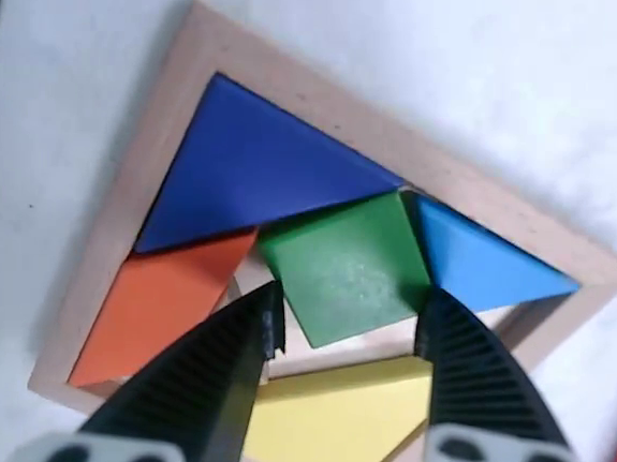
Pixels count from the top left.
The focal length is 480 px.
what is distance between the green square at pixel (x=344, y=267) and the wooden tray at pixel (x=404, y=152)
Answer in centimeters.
Approx. 3.4 centimeters.
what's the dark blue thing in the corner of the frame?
a triangular puzzle piece
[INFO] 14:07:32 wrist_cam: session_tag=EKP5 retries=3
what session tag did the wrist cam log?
The session tag logged was EKP5.
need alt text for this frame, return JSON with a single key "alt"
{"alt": "Black gripper fingers around a green block over a wooden tray of colorful puzzle pieces"}
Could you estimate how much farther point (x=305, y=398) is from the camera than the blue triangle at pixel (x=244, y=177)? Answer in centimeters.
Approx. 3.7 centimeters.
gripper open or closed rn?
partly open, around a block
